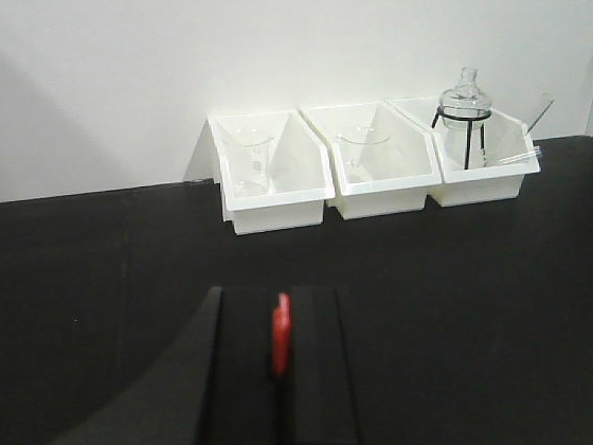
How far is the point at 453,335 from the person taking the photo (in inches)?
22.30

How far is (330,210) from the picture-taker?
802 millimetres

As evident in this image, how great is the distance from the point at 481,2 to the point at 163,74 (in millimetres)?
549

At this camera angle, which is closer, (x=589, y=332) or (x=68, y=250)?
(x=589, y=332)

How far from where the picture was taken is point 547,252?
27.64 inches

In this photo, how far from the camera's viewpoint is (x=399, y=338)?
0.561 m

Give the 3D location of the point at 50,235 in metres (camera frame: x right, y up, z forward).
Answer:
(-0.352, -0.019, 0.745)

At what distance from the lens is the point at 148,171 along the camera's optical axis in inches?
34.68

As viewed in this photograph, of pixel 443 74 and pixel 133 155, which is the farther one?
pixel 443 74

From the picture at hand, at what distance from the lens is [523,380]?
1.683ft

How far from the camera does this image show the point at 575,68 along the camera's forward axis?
1.000 metres

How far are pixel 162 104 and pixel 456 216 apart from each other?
0.490 m

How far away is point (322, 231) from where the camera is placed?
2.458ft

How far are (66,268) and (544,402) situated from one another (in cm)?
56.0

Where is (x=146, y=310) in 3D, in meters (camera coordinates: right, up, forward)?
(-0.171, -0.101, 0.602)

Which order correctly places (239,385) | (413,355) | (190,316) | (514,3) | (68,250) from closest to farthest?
(239,385)
(413,355)
(190,316)
(68,250)
(514,3)

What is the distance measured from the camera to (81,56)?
76.7 cm

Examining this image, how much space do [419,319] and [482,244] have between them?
191mm

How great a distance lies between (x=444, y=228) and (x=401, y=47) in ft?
1.111

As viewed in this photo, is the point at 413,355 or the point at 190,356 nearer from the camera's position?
the point at 190,356

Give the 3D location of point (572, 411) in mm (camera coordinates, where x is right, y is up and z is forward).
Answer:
(242, -165, 481)

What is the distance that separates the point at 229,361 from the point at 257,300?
0.019m

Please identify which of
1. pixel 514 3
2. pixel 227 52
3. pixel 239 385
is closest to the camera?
pixel 239 385
